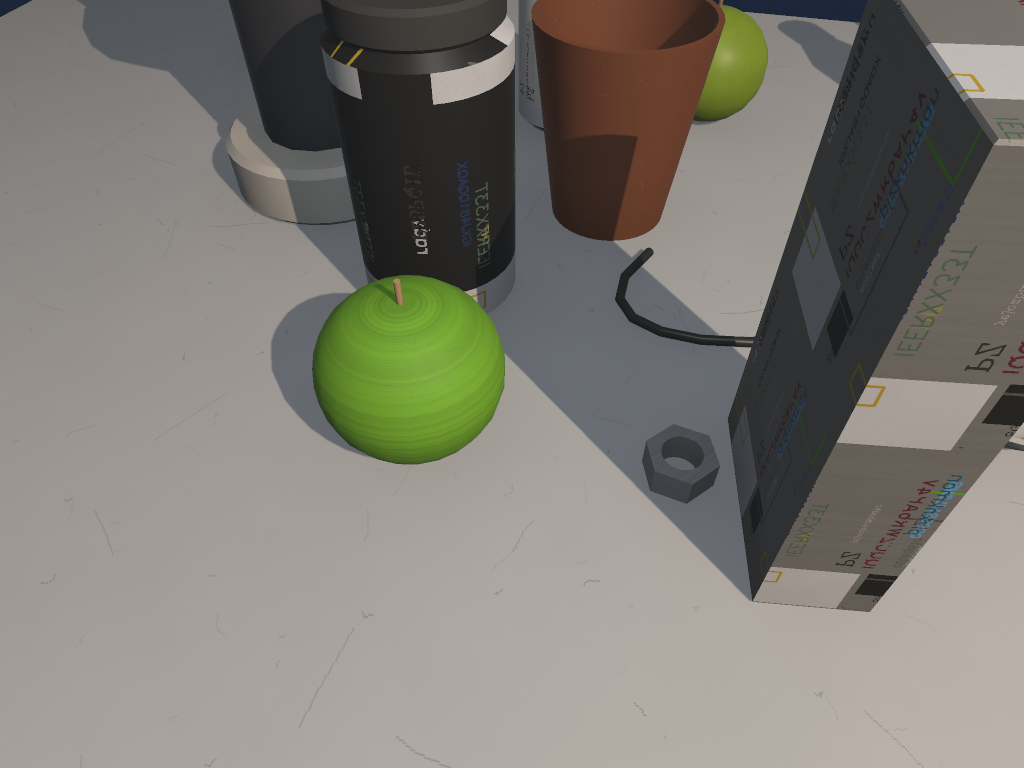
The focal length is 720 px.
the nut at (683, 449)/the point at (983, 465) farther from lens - The nut at (683, 449).
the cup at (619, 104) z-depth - 33 cm.
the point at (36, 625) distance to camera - 25 cm.
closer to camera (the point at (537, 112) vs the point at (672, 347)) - The point at (672, 347).
